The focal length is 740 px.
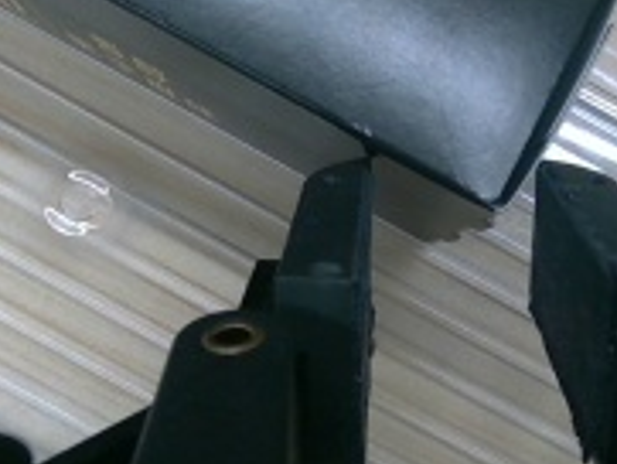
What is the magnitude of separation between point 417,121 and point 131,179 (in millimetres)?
88

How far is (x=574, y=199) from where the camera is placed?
0.088 metres

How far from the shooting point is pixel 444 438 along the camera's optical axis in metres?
0.153

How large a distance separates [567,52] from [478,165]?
0.017 meters

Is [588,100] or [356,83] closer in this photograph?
[356,83]

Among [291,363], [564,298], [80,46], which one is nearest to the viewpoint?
[291,363]

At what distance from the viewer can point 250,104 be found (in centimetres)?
9.5

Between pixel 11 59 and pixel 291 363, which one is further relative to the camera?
pixel 11 59

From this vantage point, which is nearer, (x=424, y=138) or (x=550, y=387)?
(x=424, y=138)

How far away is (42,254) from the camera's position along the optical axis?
154mm

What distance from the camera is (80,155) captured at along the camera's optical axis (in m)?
0.156

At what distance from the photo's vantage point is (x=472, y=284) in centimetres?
15.6

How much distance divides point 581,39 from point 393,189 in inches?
1.21

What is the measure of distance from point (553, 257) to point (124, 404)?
0.095 metres

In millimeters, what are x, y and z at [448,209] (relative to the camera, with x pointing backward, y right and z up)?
(-92, 18, 3)

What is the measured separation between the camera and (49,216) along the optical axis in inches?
6.11

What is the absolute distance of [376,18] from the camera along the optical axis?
8.2 cm

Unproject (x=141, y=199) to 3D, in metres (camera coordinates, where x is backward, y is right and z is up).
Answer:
(-0.155, -0.033, 0.007)

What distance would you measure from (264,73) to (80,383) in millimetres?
93

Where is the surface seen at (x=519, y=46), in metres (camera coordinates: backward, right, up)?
(-0.081, 0.024, 0.021)

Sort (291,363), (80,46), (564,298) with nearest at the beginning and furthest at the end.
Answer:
1. (291,363)
2. (564,298)
3. (80,46)

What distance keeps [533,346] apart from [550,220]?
0.070 meters

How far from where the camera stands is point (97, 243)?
15.5cm
